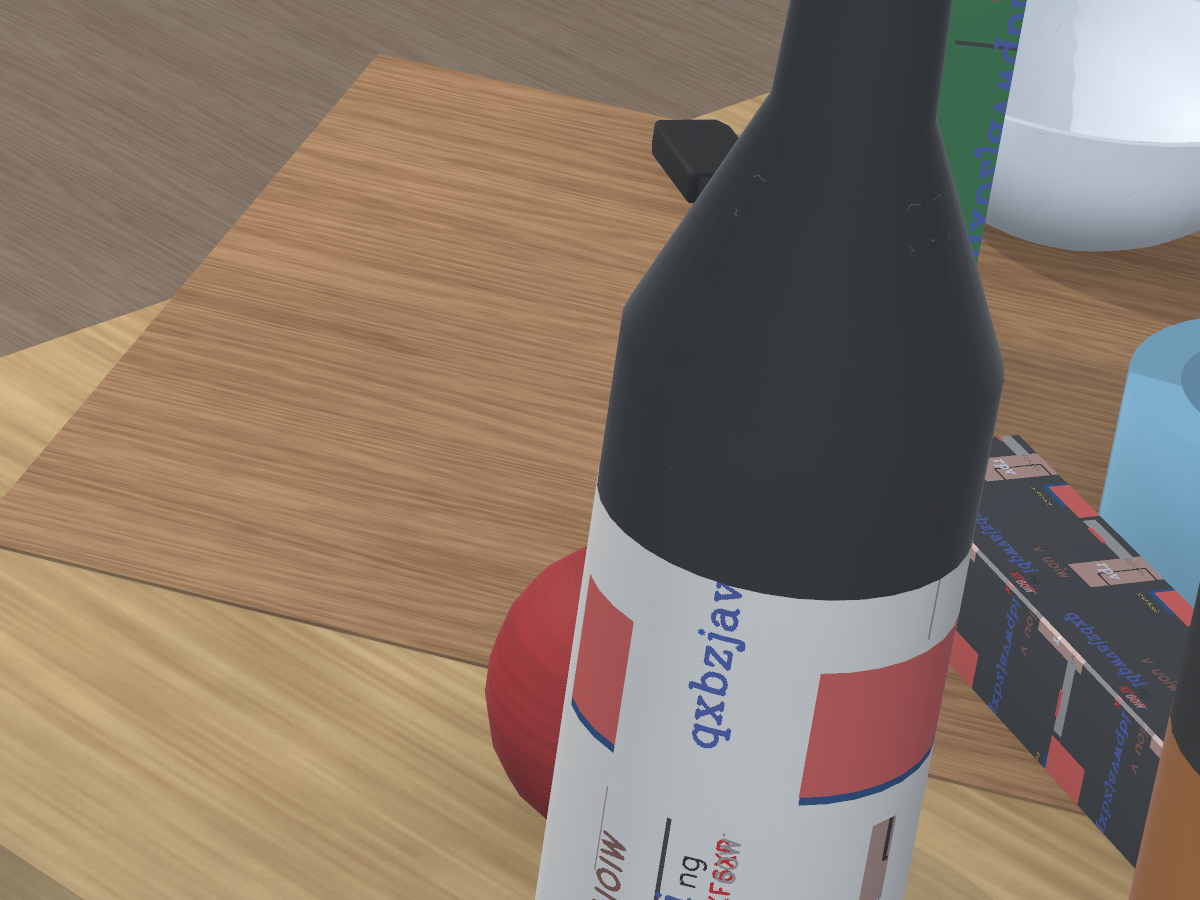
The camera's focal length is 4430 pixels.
1. Which has the larger depth value, pixel 605,309 or pixel 551,690?
Pixel 605,309
2. How far away from the viewer does the bowl at 1107,94 sit?
144.2 centimetres
3. Tell me the distance from the viewpoint to pixel 1113,568.
112.1 centimetres
4. Looking at this photo, what's the depth of pixel 690,697?
86.7 centimetres
5. Which one is less deep in the scene, pixel 544,820 or pixel 737,715?
Pixel 737,715
